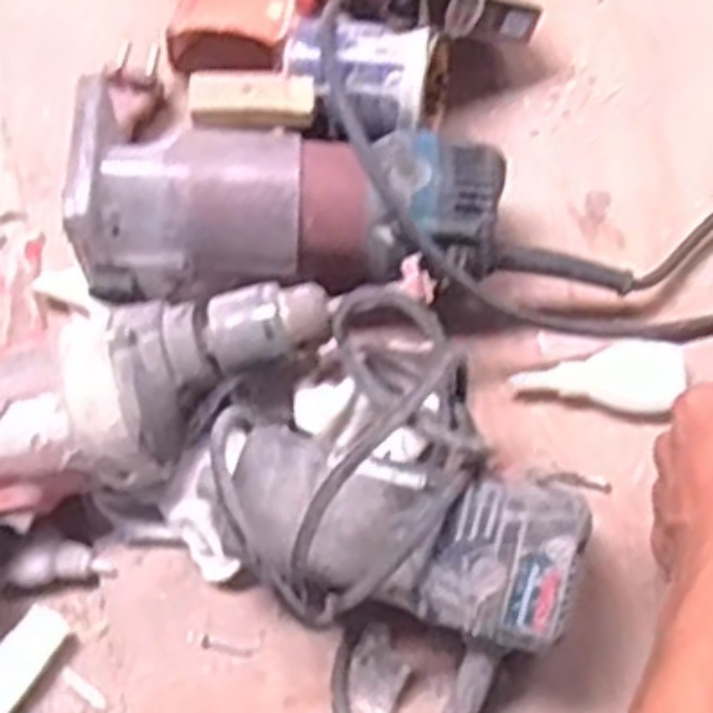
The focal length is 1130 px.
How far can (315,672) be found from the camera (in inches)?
21.53

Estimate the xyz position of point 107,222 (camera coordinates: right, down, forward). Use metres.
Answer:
(-0.121, -0.065, 0.546)

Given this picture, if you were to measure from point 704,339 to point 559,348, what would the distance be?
0.245 feet

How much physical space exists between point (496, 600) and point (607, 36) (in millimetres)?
346

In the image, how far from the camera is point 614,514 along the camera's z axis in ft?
1.857

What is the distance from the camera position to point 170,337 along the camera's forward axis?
1.753 ft

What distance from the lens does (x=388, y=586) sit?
19.58 inches

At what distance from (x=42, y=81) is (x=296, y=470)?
0.299 m

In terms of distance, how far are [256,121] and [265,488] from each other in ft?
0.606

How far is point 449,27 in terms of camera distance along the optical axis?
1.968ft

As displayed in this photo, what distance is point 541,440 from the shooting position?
583 mm

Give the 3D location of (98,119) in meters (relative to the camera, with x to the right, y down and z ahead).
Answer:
(-0.124, -0.113, 0.540)

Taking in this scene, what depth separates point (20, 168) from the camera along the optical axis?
63.4 cm

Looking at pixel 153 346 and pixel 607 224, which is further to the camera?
pixel 607 224

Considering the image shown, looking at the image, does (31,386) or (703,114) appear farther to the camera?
(703,114)

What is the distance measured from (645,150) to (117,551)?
36.1 cm

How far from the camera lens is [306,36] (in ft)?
1.930

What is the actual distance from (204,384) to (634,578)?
0.231 meters

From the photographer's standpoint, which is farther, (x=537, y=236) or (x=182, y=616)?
(x=537, y=236)

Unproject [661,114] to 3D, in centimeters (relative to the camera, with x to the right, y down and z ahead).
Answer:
(17.1, -13.6, 64.2)

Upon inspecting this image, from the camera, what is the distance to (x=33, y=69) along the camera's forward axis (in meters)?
0.655
